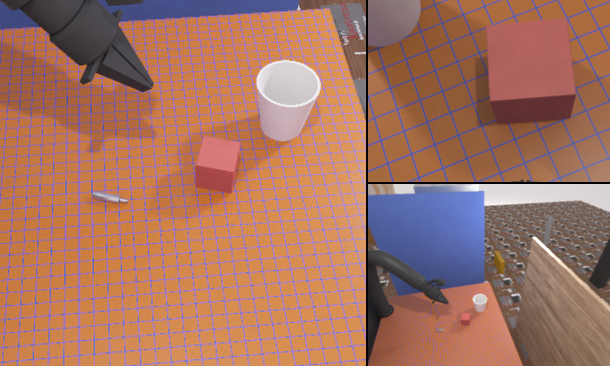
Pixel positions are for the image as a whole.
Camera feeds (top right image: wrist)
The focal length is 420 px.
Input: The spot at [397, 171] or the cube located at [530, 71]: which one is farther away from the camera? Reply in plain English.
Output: Looking at the spot at [397, 171] and the cube located at [530, 71], the one further back is the spot at [397, 171].
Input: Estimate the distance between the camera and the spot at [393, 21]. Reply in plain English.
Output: Seen from the camera, the spot at [393, 21] lies at a depth of 27.9 cm.
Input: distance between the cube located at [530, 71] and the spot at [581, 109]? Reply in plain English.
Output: Measured point to point, the cube located at [530, 71] and the spot at [581, 109] are 5.8 cm apart.
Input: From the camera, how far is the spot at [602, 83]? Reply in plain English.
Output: The spot at [602, 83] sits 28.1 cm from the camera.
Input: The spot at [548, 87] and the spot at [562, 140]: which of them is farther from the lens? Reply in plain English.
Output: Comparing the spot at [562, 140] and the spot at [548, 87], the more distant object is the spot at [562, 140].
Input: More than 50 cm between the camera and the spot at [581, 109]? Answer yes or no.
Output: no
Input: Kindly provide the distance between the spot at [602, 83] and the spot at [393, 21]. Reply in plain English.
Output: From the spot at [602, 83] to the spot at [393, 21] it is 14.4 cm.
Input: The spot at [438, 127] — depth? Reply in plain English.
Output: The spot at [438, 127] is at a depth of 28.3 cm.
